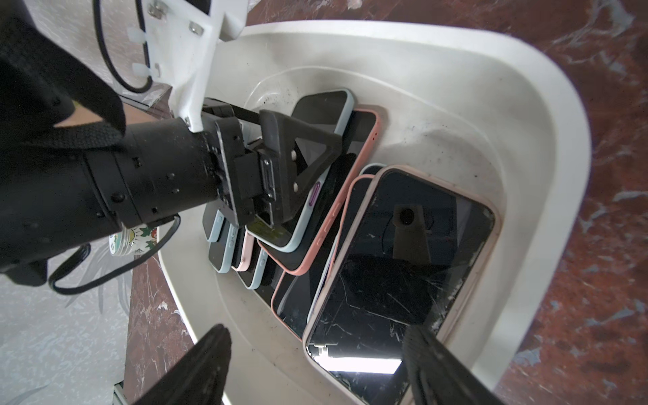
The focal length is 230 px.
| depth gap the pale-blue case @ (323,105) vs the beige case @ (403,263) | 6 centimetres |
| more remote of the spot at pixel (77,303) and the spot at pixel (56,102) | the spot at pixel (77,303) |
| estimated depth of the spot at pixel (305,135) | 15 centimetres |
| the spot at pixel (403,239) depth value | 16 centimetres |
